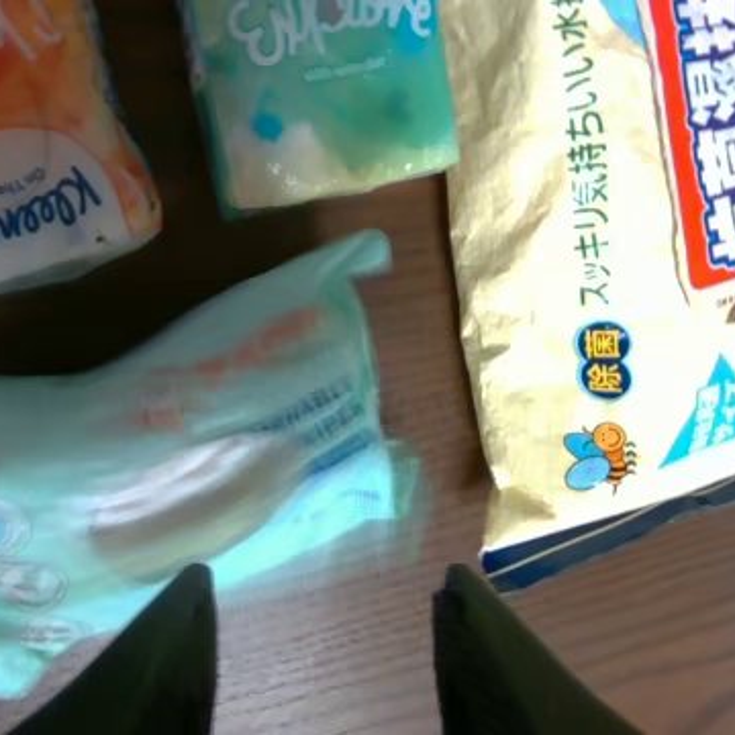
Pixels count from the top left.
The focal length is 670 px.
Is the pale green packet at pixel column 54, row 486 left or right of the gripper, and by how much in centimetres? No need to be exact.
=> left: 5
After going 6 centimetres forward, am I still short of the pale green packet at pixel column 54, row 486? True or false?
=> false
